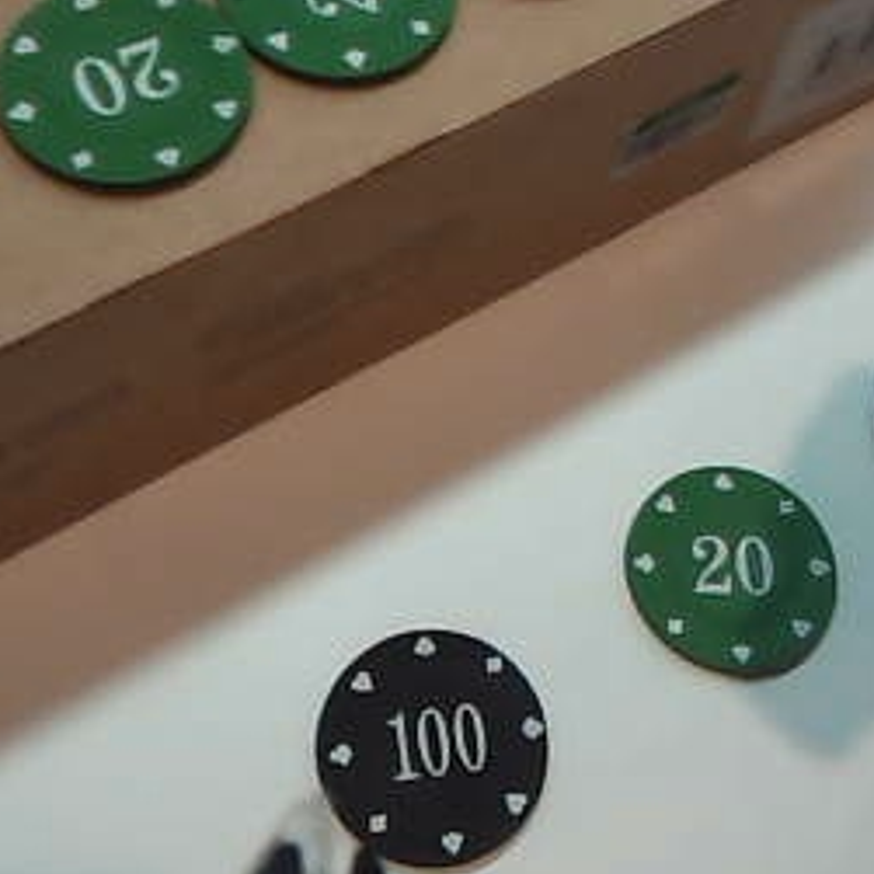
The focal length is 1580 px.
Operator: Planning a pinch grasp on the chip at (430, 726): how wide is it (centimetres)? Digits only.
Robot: 3.8
